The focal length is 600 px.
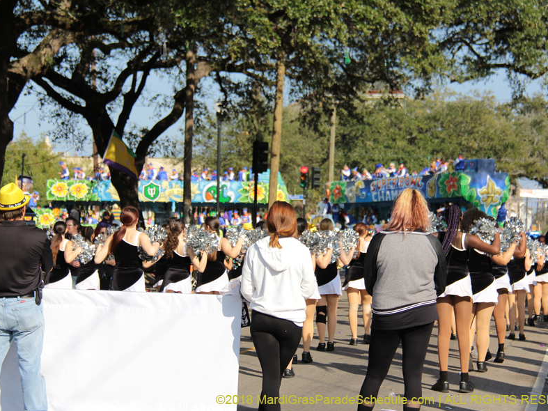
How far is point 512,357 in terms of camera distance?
7.98 m

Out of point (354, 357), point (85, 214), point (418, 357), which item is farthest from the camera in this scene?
point (85, 214)

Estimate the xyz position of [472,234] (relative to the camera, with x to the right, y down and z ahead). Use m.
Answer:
(2.06, 0.30, 6.16)

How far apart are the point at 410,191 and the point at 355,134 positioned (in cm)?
4197

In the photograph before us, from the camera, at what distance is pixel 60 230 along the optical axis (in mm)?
8259

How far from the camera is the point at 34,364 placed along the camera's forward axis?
4.52m

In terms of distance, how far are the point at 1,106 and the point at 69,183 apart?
18.1 metres

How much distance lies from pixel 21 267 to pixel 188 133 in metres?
10.3

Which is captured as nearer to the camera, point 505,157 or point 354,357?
point 354,357

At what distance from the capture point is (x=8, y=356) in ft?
16.0

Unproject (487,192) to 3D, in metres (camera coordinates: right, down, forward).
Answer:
(7.23, -0.44, 20.12)

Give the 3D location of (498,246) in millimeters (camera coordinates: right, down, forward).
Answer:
(2231, 411, 5901)

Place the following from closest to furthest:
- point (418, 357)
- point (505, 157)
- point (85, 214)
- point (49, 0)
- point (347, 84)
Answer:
point (418, 357) → point (49, 0) → point (347, 84) → point (85, 214) → point (505, 157)

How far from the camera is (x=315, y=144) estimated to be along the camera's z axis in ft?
158

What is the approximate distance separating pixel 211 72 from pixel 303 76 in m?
2.92

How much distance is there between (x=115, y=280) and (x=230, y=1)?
678cm

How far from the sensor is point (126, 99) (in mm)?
17227

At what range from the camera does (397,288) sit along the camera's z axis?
3.98 metres

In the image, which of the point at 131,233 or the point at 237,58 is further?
the point at 237,58

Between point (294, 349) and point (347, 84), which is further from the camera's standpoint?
point (347, 84)

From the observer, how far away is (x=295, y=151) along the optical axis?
153 feet

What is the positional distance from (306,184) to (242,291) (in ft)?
56.0

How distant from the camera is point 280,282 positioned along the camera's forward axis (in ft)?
14.0
